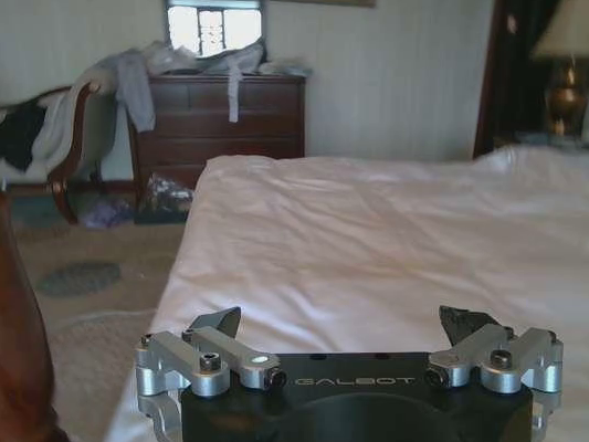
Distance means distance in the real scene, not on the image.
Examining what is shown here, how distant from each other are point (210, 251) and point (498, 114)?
343.8cm

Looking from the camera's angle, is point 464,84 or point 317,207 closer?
point 317,207

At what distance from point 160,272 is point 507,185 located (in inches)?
63.23

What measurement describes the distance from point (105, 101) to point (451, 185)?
2.33 meters

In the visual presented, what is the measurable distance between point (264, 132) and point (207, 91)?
18.09 inches

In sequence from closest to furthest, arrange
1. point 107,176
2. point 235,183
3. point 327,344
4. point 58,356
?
1. point 327,344
2. point 235,183
3. point 58,356
4. point 107,176

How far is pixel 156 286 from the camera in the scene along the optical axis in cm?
203.5

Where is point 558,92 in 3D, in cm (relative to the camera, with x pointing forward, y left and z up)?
(231.6, -146.7, 71.6)

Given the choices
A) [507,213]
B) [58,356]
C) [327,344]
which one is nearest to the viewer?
[327,344]

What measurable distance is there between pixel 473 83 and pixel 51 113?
3.15 meters

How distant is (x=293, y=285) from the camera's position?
67.8cm

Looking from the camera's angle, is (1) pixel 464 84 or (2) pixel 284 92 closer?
(2) pixel 284 92

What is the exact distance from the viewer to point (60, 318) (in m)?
1.78

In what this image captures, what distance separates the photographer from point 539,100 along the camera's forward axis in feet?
11.10

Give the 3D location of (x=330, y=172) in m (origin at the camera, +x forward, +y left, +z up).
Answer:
(1.428, -0.121, 0.159)

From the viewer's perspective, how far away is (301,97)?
9.760ft

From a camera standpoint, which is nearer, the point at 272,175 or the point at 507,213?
the point at 507,213

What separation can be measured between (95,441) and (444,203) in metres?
1.14

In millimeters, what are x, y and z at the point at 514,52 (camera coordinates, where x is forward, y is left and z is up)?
(3353, -1759, 1350)

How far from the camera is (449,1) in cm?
334.0

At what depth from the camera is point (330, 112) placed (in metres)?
3.52

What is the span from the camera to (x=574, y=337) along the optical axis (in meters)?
0.58

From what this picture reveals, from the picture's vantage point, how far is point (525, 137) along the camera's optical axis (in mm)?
2311
